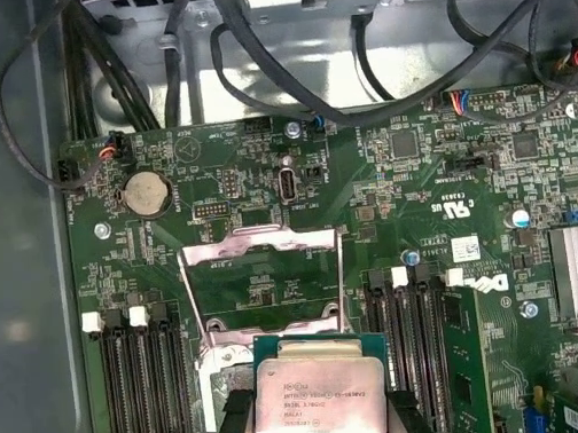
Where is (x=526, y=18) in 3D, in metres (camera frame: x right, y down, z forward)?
(0.119, -0.099, 0.227)

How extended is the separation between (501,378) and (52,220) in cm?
22.1

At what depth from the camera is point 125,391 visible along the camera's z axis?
0.680 feet

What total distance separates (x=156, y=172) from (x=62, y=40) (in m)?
0.09

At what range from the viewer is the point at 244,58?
0.761ft

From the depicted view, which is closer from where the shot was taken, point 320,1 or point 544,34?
point 320,1

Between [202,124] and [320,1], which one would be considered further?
[202,124]

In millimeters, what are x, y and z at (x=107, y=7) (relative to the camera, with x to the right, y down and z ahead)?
(-87, -100, 221)

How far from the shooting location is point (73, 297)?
21.1cm

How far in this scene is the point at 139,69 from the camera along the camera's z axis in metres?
0.23

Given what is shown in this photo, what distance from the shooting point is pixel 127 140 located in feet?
0.70

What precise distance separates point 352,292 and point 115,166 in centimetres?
12.6

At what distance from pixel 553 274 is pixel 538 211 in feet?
0.10

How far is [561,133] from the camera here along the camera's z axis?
21.7 cm

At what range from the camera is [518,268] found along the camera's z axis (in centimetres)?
21.2

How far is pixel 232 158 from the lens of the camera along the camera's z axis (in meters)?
0.22

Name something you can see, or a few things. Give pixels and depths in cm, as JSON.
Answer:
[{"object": "cpu cover", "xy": [257, 246], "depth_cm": 21.2}]

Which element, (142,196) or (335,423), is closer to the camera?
(335,423)
